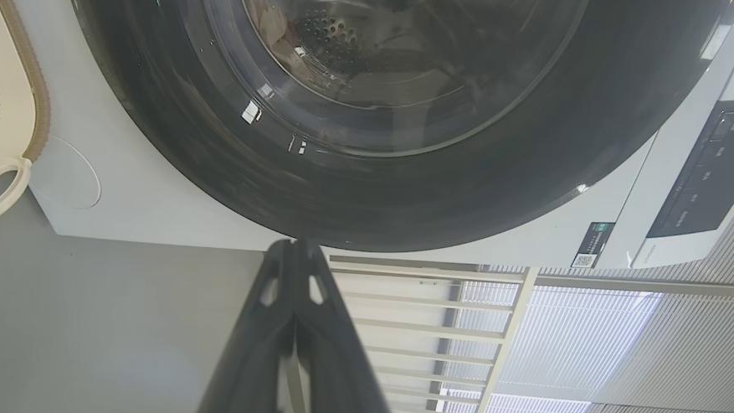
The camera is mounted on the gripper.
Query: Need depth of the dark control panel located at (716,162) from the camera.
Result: 15.1 in
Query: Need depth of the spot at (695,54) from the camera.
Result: 10.5 in
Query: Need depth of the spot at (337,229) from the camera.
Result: 15.0 in
